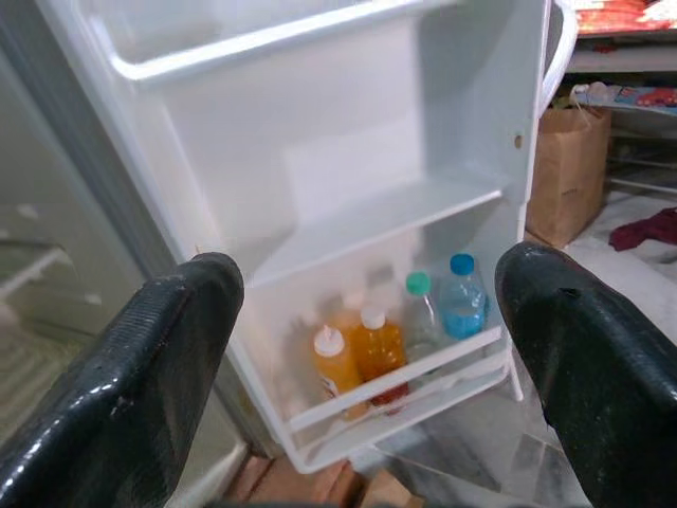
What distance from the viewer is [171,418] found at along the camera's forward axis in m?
0.067

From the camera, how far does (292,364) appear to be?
591 millimetres

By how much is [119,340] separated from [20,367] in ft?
2.261

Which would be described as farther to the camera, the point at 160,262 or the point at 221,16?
the point at 160,262

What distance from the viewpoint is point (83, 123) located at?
35.4 cm

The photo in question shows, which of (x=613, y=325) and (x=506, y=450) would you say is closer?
(x=613, y=325)

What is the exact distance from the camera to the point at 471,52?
0.429 m

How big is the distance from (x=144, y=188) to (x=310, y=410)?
14.67 inches

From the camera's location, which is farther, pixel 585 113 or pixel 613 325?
pixel 585 113

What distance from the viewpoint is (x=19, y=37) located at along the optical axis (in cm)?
31.5

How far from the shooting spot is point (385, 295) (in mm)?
603

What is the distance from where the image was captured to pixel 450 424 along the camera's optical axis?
956 millimetres

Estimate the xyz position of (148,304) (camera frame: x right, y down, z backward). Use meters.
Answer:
(-0.031, 0.008, -0.069)

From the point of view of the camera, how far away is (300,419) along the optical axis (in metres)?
0.565

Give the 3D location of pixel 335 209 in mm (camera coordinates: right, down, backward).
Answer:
(-9, -51, -491)

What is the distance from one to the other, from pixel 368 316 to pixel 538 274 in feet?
1.621

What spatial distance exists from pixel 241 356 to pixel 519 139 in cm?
37.0

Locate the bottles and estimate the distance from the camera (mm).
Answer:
(389, 332), 584 mm
